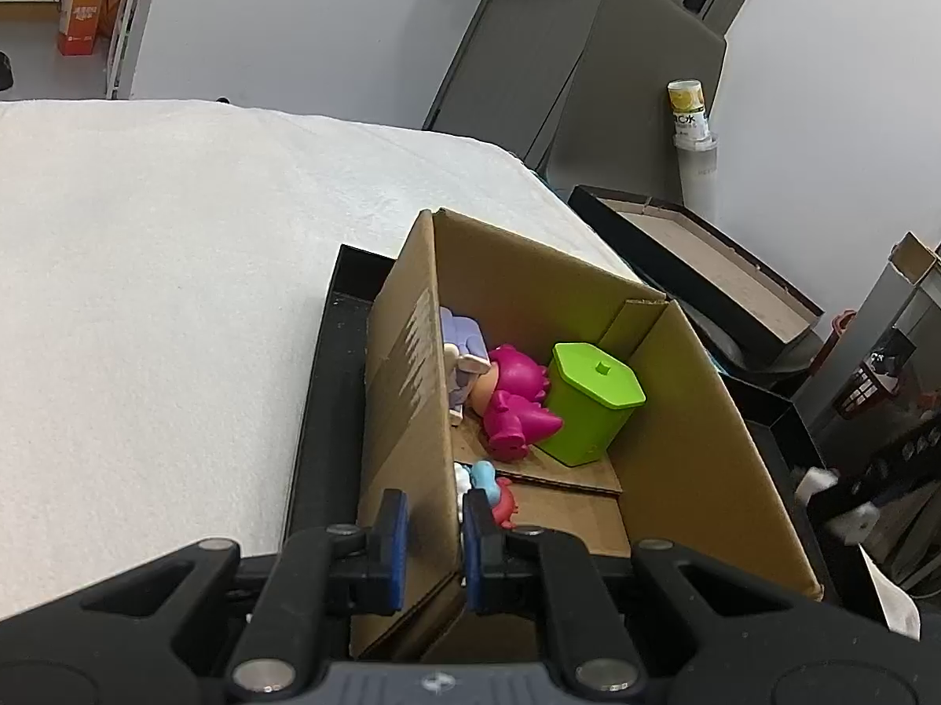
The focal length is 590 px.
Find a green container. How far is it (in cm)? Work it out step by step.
Location: (592, 392)
Edges: (545, 399), (631, 413)
Size in the image = √((631 - 545)² + (413 - 399)²) = 87 px
True size ≈ 4.6 cm
Depth = focal length × true size / size in the image = 590 × 4.6 / 87 = 31.2 cm
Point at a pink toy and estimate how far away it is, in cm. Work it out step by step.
Location: (514, 421)
Edges: (508, 460), (530, 401)
Size in the image = √((530 - 508)² + (460 - 401)²) = 63 px
True size ≈ 3.1 cm
Depth = focal length × true size / size in the image = 590 × 3.1 / 63 = 29.0 cm
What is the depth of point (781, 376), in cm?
72.7
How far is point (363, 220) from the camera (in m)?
0.462
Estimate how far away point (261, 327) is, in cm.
32.5
